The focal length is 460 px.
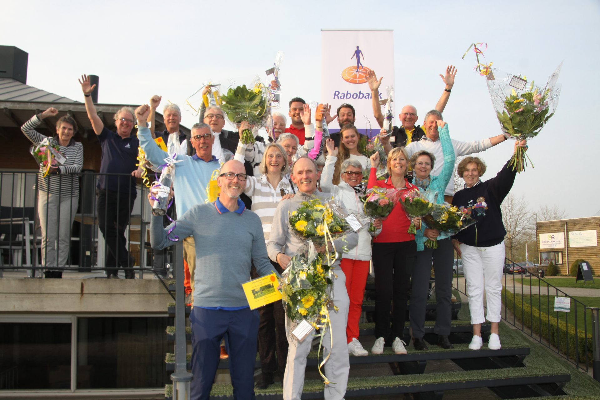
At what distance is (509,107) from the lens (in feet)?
14.4

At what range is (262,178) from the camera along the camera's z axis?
384 cm

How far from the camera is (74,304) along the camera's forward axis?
5289mm

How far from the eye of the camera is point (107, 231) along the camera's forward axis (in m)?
5.15

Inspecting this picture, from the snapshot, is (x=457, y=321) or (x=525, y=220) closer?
(x=457, y=321)

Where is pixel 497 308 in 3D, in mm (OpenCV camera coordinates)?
(1919, 1059, 4461)

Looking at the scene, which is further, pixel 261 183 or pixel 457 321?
pixel 457 321

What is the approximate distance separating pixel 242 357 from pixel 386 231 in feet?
6.34

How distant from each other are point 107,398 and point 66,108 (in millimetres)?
4619

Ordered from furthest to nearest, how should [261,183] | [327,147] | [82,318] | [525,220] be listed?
[525,220] → [82,318] → [327,147] → [261,183]

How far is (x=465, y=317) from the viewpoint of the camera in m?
5.72

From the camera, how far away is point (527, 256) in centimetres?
4831

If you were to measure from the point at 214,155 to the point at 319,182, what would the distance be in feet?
3.46

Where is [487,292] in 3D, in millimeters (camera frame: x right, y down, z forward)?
(1853, 912, 4547)

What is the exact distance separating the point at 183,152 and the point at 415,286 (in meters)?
2.52

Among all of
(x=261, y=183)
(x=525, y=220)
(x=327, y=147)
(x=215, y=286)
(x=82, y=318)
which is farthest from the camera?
(x=525, y=220)

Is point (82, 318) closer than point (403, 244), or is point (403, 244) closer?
point (403, 244)

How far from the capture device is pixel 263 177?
12.6ft

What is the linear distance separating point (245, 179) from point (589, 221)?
3918cm

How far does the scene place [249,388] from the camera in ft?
9.71

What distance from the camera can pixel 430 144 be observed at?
5.11 meters

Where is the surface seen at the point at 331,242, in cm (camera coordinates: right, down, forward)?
(21, 29, 314)

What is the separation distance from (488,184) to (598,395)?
2.11m
